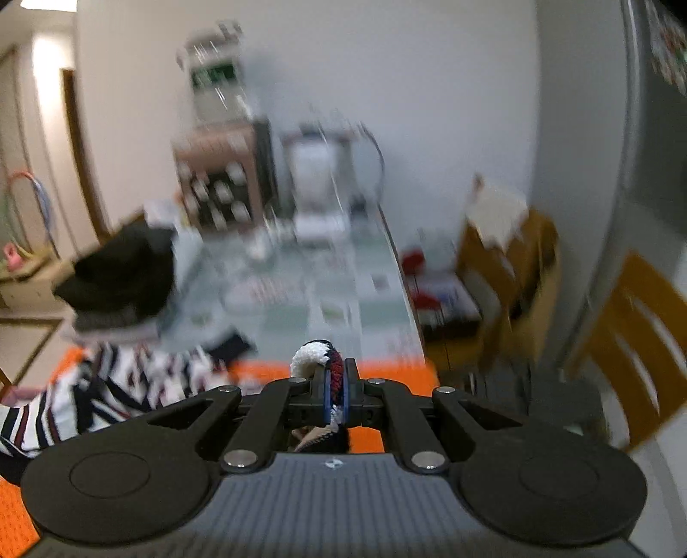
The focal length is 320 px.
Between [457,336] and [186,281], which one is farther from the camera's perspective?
[457,336]

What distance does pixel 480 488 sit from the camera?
0.047 metres

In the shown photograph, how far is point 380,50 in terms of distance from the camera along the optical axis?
84.3 centimetres

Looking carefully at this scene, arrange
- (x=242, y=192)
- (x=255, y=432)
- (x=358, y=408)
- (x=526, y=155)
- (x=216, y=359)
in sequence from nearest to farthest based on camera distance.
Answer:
1. (x=255, y=432)
2. (x=358, y=408)
3. (x=216, y=359)
4. (x=242, y=192)
5. (x=526, y=155)

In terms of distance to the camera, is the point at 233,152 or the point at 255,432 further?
the point at 233,152

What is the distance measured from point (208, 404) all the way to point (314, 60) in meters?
1.122

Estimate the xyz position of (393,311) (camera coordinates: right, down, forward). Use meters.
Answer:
(0.116, 0.044, 0.656)

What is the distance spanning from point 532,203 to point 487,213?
1.075 feet

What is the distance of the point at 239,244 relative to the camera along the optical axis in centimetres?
97.2

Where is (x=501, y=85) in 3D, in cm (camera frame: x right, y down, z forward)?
(60.7, -75.5, 88.7)

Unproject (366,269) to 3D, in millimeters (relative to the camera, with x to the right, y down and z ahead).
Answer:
(75, -52, 800)

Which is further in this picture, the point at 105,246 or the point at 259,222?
the point at 259,222

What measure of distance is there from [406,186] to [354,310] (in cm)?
67.9

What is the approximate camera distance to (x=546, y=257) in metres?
0.782

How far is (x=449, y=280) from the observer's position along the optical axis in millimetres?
1168

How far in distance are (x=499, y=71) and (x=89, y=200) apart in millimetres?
3375

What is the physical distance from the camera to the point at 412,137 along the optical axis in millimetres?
1033

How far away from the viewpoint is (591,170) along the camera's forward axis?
0.713 m

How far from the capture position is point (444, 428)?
2.95 inches

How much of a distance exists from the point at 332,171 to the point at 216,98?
46.2 cm

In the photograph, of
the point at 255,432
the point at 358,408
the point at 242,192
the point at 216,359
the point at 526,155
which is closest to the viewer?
the point at 255,432

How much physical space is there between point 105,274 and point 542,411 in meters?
1.017

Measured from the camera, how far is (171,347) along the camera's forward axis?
0.596 metres
